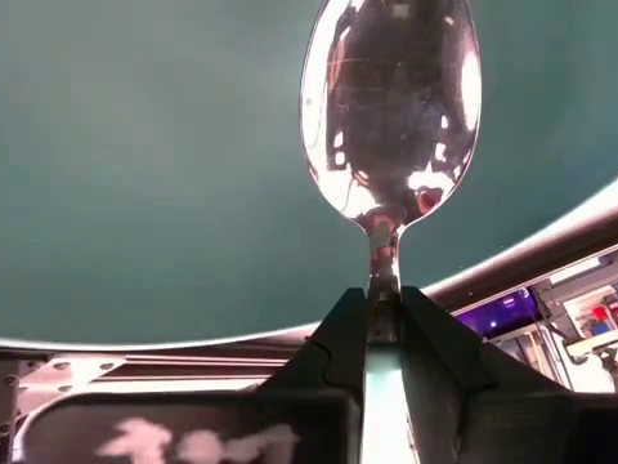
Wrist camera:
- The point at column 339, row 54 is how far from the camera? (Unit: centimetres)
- 9.0 centimetres
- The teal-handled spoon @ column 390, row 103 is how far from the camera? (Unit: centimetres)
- 9.2 centimetres
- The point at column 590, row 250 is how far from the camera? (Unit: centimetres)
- 38.4 centimetres
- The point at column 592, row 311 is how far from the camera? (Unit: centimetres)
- 245.7 centimetres
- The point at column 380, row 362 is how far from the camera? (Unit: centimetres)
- 9.1 centimetres
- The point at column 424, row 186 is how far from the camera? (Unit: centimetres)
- 9.5 centimetres
